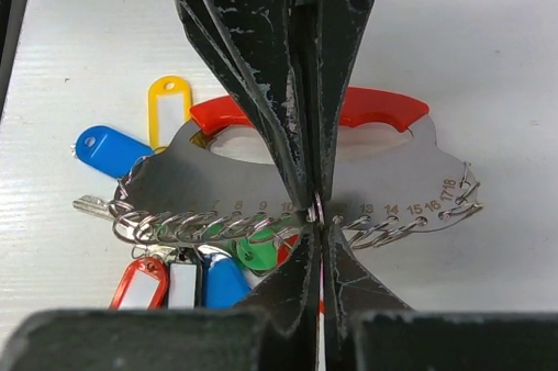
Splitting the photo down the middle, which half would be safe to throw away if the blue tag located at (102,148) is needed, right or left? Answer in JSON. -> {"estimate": "right"}
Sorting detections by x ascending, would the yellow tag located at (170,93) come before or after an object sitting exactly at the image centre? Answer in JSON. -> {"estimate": "before"}
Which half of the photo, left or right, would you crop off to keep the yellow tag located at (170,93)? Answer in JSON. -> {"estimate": "right"}
